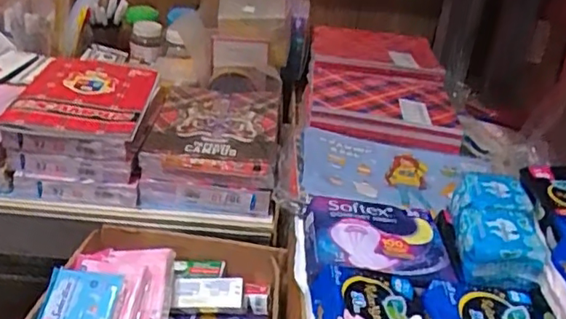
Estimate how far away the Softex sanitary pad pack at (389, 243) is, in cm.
67.2
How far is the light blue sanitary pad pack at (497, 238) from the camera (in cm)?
66.3
